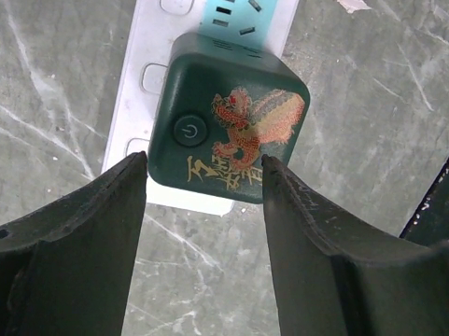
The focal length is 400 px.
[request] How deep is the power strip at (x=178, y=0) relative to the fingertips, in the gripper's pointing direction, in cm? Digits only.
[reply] 8.6
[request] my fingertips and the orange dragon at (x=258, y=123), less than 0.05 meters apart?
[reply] yep
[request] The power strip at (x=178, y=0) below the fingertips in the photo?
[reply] nope
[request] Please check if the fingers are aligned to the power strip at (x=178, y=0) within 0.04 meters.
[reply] yep
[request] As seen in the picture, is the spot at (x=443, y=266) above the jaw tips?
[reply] nope
